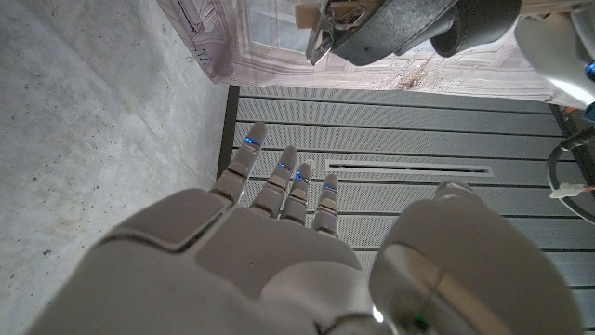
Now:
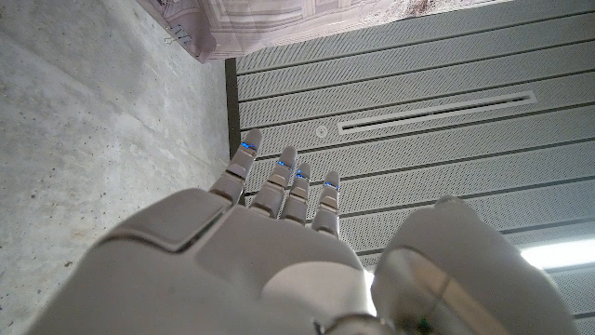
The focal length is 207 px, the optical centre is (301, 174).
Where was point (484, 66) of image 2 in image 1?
[455, 137]
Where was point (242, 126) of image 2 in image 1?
[235, 143]
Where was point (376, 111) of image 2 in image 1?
[360, 156]
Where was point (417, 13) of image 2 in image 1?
[405, 88]
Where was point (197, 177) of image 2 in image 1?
[183, 185]
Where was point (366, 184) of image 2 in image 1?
[347, 222]
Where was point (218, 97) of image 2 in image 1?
[218, 112]
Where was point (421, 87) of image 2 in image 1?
[402, 144]
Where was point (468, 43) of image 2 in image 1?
[443, 115]
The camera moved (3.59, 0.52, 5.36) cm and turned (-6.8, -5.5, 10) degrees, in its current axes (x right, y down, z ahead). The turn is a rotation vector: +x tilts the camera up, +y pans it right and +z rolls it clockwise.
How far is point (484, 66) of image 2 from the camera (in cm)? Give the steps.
Same point in image 1: (455, 137)
Lens distortion: small, but non-square pixels can throw off triangulation
Depth by eye ≈ 137.0 cm
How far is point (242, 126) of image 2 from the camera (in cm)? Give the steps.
Same point in image 1: (235, 143)
Lens distortion: small
Without the rotation = (235, 143) rotated by (6.8, 5.5, -10) degrees = (249, 129)
Parallax in x = 249 - 242 = 7 px, too small to triangulate
Depth by eye ≈ 139.1 cm
